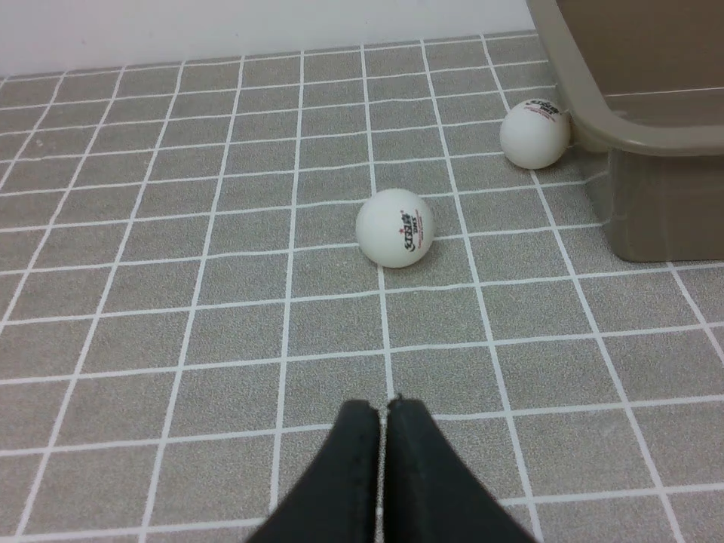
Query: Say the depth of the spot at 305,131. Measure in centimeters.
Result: 46.1 centimeters.
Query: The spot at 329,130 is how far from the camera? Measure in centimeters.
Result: 46.1 centimeters.
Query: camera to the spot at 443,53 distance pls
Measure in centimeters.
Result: 53.6 centimeters.
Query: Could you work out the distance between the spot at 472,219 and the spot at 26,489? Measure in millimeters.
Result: 250 millimeters.
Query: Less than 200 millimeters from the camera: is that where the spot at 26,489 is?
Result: No.
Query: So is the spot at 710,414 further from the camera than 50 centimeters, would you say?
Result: No.
